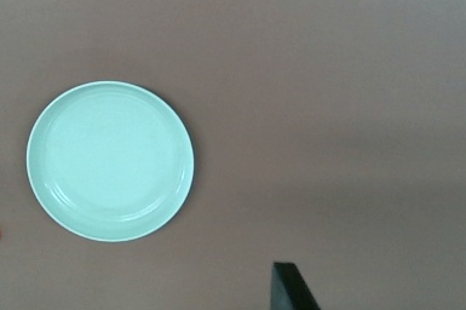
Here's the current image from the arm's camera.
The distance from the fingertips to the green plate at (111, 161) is 16.4 in.
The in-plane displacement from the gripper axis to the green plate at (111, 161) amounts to 2.2 in to the left and 2.4 in down.
